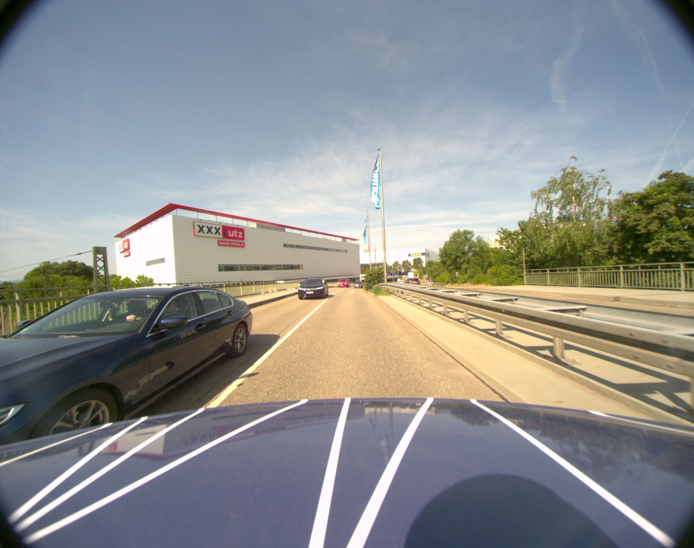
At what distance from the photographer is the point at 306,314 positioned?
1111cm

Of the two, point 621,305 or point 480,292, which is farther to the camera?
point 480,292

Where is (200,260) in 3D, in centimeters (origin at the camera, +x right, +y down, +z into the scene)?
(-4695, -516, 7755)

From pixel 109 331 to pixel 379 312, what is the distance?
8774 mm

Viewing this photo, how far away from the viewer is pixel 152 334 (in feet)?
9.61

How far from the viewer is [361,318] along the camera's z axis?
30.7 feet

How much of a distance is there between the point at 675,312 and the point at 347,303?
12536 millimetres

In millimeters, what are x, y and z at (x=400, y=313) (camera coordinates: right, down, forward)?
(1970, 1413, 9289)

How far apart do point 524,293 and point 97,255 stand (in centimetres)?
2193

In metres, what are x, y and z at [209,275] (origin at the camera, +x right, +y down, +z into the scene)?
(-45.49, -0.50, 79.78)

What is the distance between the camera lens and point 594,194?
51.4 feet

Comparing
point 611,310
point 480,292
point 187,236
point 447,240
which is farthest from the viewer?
point 187,236

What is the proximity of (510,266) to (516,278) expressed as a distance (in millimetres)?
1365

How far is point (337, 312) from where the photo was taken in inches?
441

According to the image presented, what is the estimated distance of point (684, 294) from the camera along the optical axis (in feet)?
32.8

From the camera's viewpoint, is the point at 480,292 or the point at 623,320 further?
the point at 480,292

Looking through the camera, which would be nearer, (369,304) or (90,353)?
(90,353)

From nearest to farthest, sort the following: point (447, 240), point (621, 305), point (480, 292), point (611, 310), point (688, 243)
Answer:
point (611, 310) < point (621, 305) < point (688, 243) < point (480, 292) < point (447, 240)

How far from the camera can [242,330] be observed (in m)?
5.14

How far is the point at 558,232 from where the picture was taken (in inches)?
699

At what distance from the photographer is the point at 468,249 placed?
32.6 metres

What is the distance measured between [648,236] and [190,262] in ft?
293

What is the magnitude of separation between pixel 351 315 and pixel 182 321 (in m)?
6.89
